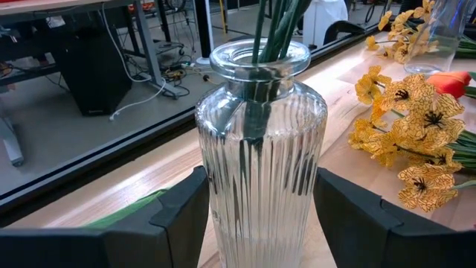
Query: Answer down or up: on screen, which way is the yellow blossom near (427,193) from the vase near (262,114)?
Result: down
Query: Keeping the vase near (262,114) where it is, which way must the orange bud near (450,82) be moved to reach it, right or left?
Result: left
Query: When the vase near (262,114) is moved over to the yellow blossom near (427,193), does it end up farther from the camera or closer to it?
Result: farther
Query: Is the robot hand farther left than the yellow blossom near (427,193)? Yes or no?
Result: yes
